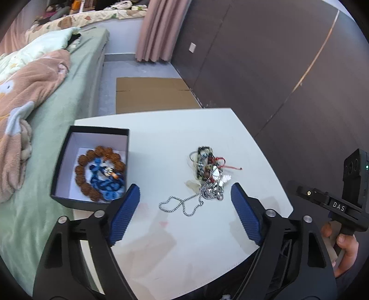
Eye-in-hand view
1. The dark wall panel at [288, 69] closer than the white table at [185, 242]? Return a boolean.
false
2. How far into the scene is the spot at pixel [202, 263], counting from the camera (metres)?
0.167 m.
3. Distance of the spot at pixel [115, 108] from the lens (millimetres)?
900 mm or so.
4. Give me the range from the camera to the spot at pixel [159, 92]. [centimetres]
Looks like 114.3 cm.
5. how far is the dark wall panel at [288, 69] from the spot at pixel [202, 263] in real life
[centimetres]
approx 81.1 cm
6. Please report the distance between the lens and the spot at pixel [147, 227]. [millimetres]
I'd say 184 mm.
